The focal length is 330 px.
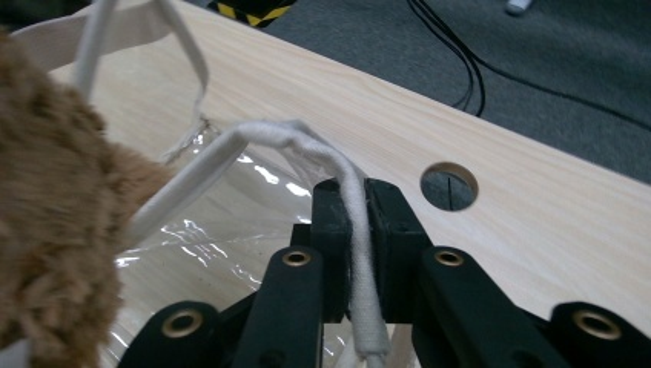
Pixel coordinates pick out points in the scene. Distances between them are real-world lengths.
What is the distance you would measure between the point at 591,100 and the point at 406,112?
1.12 meters

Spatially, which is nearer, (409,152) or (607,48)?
(409,152)

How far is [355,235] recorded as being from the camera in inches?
3.46

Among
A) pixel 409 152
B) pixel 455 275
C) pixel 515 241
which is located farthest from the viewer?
pixel 409 152

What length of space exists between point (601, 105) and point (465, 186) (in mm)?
1134

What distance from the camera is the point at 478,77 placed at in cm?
118.2

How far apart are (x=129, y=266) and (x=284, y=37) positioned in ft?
4.19

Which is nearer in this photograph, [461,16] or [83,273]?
[83,273]

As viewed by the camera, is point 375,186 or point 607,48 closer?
point 375,186

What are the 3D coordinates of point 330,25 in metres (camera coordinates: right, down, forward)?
(0.025, -0.660, 1.384)

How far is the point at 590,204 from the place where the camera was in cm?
27.5

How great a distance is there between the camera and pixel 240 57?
0.40 metres

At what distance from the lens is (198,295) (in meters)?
0.27

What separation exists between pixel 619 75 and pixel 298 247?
1.52m

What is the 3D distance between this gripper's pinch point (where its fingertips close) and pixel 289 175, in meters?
0.20

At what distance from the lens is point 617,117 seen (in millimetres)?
1057

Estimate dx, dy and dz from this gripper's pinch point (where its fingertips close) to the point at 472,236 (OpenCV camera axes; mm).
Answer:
(111, 37, 158)

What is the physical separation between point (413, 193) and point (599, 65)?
4.319 ft

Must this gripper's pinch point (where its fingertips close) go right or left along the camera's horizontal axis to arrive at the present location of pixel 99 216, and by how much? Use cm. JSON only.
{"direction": "left", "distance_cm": 8.5}

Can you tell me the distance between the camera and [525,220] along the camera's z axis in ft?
0.90

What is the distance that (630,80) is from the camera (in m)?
1.12

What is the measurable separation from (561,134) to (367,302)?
4.016 feet

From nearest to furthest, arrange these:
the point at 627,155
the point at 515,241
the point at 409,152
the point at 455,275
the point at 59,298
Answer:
1. the point at 455,275
2. the point at 59,298
3. the point at 515,241
4. the point at 409,152
5. the point at 627,155

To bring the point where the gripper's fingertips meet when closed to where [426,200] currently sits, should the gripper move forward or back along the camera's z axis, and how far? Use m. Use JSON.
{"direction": "forward", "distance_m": 0.177}

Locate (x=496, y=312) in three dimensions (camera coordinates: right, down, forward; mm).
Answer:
(29, 22, 56)

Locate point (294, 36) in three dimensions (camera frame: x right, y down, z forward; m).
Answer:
(-0.127, -0.610, 1.371)

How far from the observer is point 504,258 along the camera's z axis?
0.26 meters
